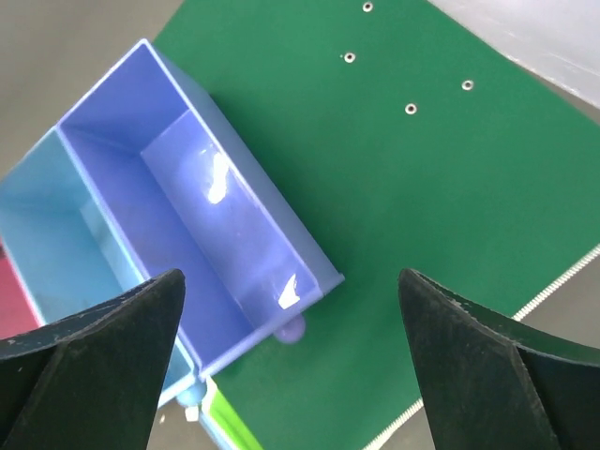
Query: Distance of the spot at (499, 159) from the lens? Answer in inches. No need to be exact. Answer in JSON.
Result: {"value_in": 8}
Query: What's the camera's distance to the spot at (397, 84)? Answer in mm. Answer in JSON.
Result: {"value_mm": 231}
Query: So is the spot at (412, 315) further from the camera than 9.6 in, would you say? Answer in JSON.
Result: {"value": false}
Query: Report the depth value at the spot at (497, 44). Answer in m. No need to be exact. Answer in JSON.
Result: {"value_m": 0.29}
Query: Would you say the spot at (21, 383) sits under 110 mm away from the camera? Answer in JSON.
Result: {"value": true}
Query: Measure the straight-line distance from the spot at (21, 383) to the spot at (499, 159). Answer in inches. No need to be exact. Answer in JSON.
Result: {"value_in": 9}
